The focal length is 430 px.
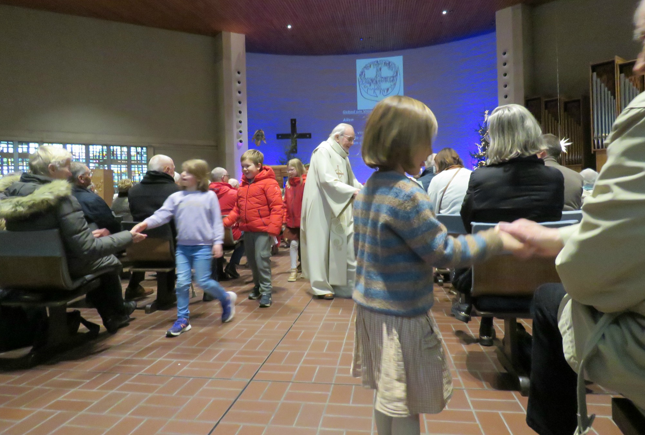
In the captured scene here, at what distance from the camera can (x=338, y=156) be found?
15.9 feet

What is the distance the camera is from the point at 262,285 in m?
4.48

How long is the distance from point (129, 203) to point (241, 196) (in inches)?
48.9

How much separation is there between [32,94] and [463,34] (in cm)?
1242

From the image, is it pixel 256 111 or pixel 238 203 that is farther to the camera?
pixel 256 111

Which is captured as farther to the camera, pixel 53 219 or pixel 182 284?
pixel 182 284

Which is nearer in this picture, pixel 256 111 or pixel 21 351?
pixel 21 351

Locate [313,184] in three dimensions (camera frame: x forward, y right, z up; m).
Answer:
(4.96, -0.11, 0.39)

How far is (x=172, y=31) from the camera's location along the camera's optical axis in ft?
41.6

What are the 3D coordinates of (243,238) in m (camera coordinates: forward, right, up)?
(5.16, -0.96, -0.25)

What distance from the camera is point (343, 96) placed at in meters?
15.6

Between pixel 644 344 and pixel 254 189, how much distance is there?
12.7 ft

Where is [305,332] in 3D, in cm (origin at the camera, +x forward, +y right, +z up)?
(356, -15, -96)

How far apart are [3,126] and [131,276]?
343 inches

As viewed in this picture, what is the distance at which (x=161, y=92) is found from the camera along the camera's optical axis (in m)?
12.7

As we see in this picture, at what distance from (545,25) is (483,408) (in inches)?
474

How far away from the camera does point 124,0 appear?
34.5 feet

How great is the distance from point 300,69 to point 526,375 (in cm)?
1465

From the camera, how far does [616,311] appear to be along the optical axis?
1.06 m

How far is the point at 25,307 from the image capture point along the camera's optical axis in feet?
9.89

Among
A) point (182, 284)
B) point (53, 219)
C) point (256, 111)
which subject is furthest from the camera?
point (256, 111)

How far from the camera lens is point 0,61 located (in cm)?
1054

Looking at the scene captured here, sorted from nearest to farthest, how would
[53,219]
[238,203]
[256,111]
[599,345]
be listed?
[599,345] → [53,219] → [238,203] → [256,111]
